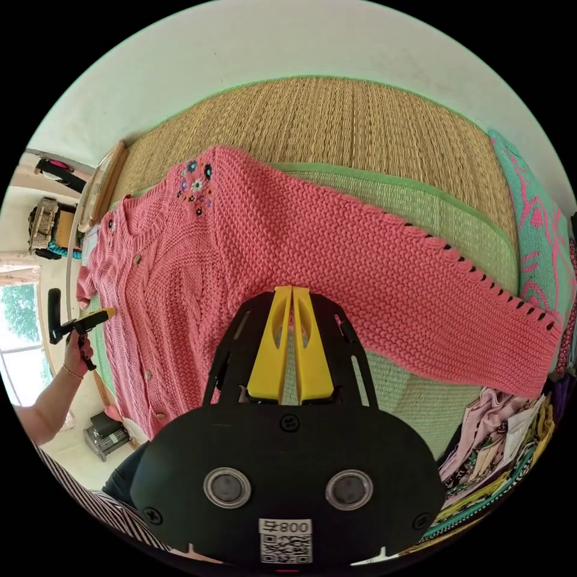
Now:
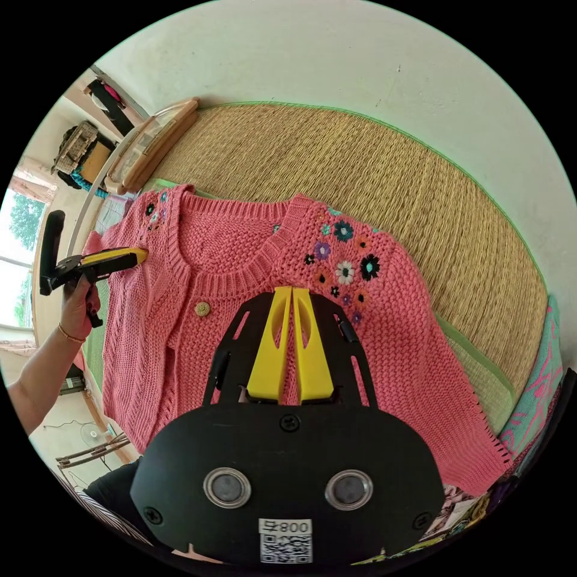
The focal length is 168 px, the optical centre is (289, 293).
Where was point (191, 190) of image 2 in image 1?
[129, 197]
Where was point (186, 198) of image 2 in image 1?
[125, 203]
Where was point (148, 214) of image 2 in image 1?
[110, 227]
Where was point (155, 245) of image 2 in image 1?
[114, 239]
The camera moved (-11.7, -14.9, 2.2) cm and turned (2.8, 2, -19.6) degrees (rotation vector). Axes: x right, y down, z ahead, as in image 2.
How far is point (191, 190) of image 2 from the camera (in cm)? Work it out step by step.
Match in image 1: (129, 197)
Lens distortion: too large to triangulate
Estimated depth ≈ 21.2 cm
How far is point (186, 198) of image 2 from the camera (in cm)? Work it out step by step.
Match in image 1: (125, 203)
Lens distortion: too large to triangulate
Estimated depth ≈ 20.1 cm
